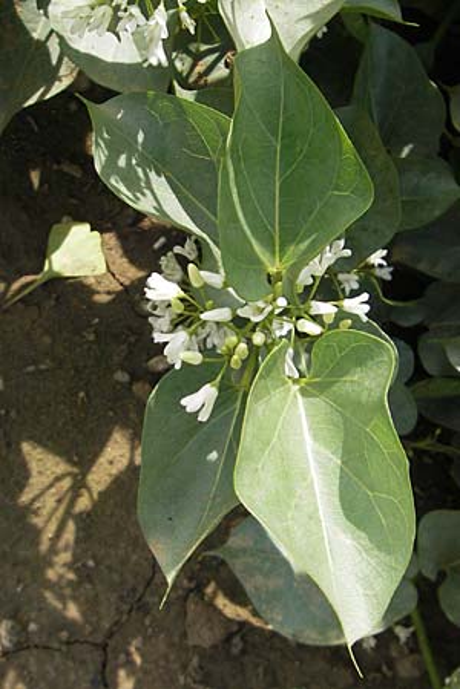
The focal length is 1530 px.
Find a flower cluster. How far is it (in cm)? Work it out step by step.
Location: (247, 323)
Edge pixels: (155, 329), (388, 277)
Apparent span = √((388 − 155)² + (329 − 277)²) = 239 px
Physical span ≈ 7.3 cm
Distance = focal length × physical span ÷ apparent span = 1530 × 7.3 ÷ 239 = 46.7 cm
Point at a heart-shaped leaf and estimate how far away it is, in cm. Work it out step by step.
Location: (330, 475)
Edge pixels: (318, 340), (358, 637)
Apparent span = √((358 − 318)² + (637 − 340)²) = 300 px
Physical span ≈ 8.6 cm
Distance = focal length × physical span ÷ apparent span = 1530 × 8.6 ÷ 300 = 43.9 cm
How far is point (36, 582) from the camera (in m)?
0.625
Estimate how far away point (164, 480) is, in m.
0.497
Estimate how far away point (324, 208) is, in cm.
45.3
